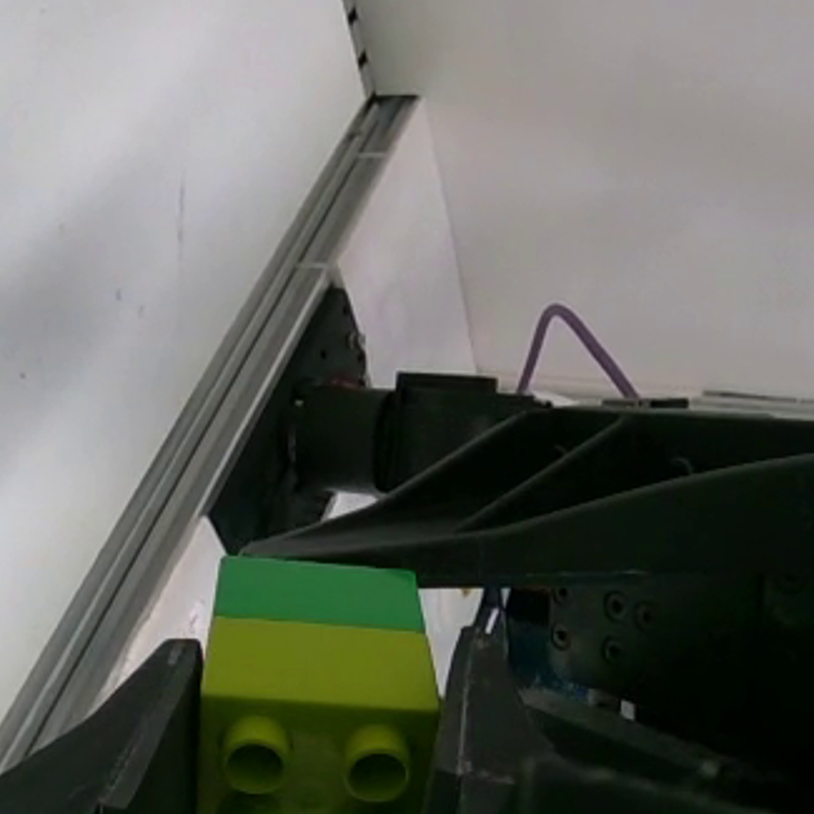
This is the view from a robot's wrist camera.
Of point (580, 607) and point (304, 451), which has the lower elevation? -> Point (304, 451)
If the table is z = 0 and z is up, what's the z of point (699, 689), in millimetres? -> 266 millimetres
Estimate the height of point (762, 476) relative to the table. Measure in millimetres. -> 273 millimetres
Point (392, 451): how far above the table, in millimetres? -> 75 millimetres
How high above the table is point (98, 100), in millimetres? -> 0 millimetres
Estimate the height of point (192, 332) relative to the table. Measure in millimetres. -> 0 millimetres
